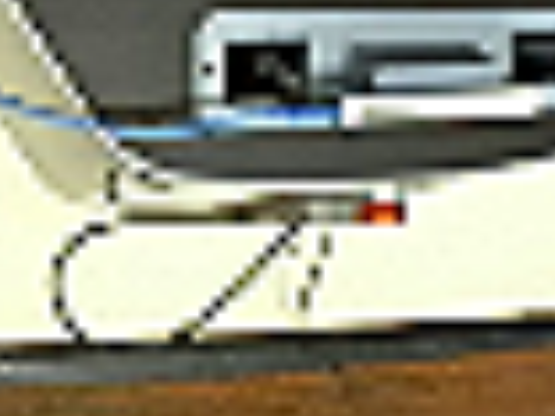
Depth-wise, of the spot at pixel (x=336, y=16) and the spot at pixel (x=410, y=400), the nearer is the spot at pixel (x=336, y=16).
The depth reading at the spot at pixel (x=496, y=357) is 1027 mm.
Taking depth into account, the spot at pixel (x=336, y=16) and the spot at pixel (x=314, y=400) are 580 mm apart.
